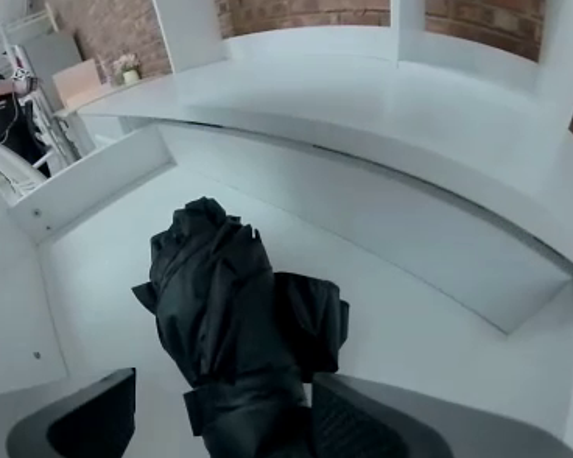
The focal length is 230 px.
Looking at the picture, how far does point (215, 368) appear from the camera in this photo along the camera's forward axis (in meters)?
0.086

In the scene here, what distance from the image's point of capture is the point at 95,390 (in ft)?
0.147

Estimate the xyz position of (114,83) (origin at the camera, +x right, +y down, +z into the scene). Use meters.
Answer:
(-1.235, -1.202, 1.405)

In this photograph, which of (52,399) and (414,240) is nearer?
(52,399)

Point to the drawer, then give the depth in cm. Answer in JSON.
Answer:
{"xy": [416, 253], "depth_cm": 24.2}

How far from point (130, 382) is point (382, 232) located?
25.6 centimetres

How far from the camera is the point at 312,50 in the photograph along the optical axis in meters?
0.631

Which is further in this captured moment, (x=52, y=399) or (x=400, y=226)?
(x=400, y=226)

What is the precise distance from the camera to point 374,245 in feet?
0.889

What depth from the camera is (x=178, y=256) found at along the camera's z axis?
116 mm

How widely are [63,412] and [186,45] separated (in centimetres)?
100.2

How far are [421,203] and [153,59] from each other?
1.745 meters

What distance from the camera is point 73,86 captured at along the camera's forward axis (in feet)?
5.453

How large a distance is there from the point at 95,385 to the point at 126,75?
2.036m

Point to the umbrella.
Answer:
(234,312)

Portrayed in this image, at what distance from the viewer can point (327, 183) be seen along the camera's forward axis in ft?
0.878

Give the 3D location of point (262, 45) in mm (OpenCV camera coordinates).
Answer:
(-46, -607, 706)

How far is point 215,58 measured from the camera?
79.5 centimetres
